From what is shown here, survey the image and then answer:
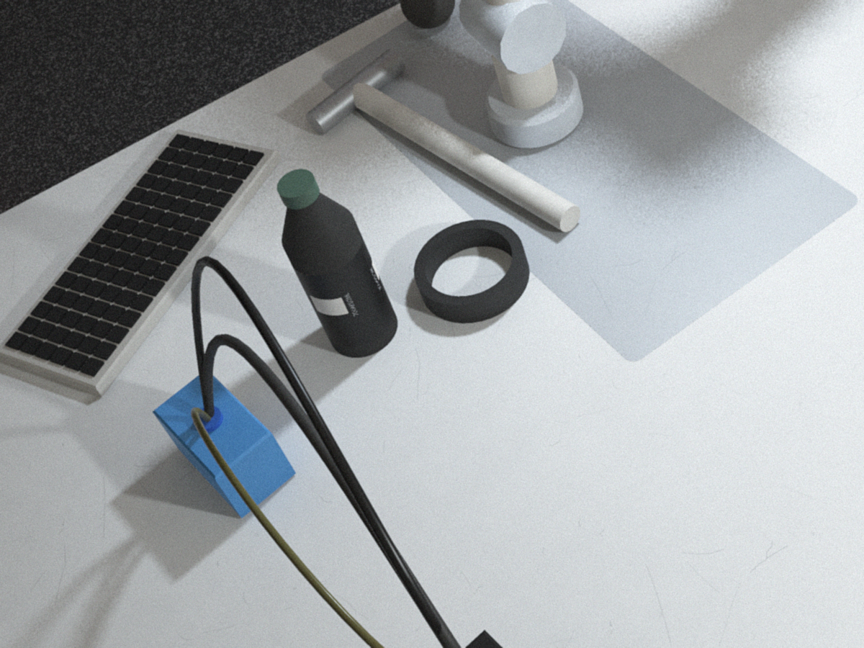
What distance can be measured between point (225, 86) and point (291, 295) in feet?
5.829

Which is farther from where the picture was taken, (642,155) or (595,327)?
(642,155)

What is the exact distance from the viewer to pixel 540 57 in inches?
46.29

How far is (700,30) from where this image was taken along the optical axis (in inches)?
50.76

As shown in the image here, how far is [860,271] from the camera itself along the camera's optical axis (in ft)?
3.488

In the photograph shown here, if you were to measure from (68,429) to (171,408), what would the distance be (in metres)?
0.148

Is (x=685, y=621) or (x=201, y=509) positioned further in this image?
(x=201, y=509)

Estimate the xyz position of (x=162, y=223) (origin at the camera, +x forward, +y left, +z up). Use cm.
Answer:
(128.5, 25.6, 9.6)

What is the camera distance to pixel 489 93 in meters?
1.254

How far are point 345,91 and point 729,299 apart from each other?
45.6 centimetres

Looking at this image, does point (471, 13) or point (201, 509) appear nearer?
point (201, 509)

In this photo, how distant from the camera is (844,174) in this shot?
1130 mm

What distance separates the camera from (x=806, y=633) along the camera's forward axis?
0.890 metres

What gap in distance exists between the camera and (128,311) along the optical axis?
1.221 meters

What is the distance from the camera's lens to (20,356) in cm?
122.4

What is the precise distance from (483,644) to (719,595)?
18.9cm

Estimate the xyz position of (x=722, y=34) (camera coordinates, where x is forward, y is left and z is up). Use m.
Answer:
(1.278, -0.275, 0.274)
